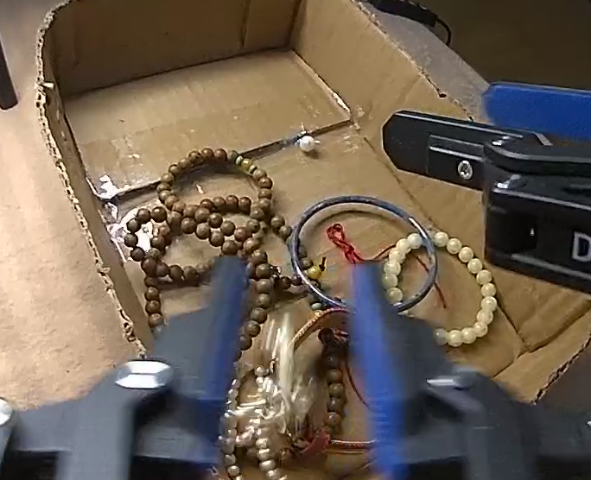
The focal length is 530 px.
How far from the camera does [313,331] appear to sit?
0.222m

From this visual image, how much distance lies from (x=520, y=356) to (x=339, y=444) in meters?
0.112

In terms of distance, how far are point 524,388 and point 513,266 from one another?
10.9cm

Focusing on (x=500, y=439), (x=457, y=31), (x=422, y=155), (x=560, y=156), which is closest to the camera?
(x=500, y=439)

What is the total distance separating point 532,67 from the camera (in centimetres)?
100.6

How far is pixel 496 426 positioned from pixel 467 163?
0.089m

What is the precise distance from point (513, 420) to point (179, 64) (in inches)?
11.21

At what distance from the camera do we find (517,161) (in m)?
0.109

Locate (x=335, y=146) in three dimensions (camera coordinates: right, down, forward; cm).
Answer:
(2.3, -5.3, 29.8)

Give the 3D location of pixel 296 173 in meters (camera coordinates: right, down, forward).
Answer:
(0.001, -0.036, 0.282)

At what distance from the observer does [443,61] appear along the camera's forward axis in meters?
0.390

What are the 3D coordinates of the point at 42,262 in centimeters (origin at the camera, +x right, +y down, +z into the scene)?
(-11.7, 1.4, 22.9)

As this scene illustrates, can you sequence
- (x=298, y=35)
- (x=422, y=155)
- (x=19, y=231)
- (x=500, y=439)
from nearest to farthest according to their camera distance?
(x=500, y=439) < (x=422, y=155) < (x=19, y=231) < (x=298, y=35)

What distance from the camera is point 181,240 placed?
24.6 centimetres

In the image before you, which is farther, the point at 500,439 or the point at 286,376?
the point at 286,376

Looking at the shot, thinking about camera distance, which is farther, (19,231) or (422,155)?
(19,231)

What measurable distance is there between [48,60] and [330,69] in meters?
0.167

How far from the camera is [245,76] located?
313mm

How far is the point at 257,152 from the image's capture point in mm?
282

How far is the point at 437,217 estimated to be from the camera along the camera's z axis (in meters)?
0.280

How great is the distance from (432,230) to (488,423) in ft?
0.685

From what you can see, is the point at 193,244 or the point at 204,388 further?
the point at 193,244

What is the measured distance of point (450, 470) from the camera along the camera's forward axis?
72mm
